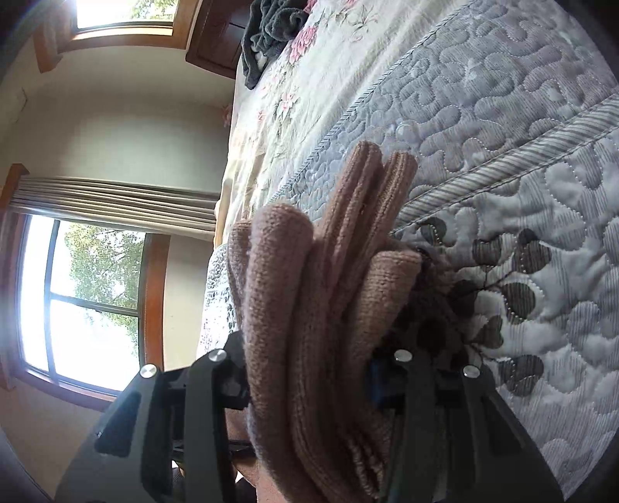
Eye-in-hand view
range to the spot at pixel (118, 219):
121.3 cm.
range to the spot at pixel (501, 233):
10.0 cm.
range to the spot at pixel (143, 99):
143.6 cm.
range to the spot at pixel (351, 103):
26.6 cm.
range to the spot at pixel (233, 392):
6.7 cm.
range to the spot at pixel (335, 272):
8.8 cm.
